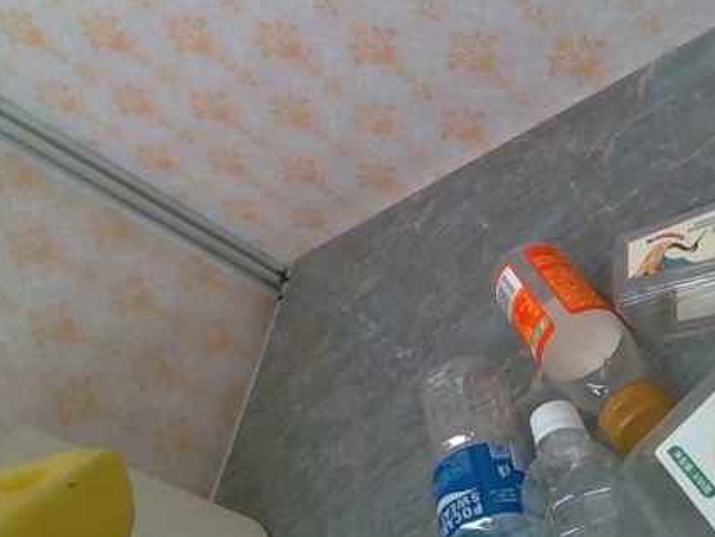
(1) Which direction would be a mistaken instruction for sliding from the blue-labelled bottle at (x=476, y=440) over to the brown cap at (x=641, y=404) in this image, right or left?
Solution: left
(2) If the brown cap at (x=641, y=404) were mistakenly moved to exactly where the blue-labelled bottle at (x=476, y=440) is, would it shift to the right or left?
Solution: left
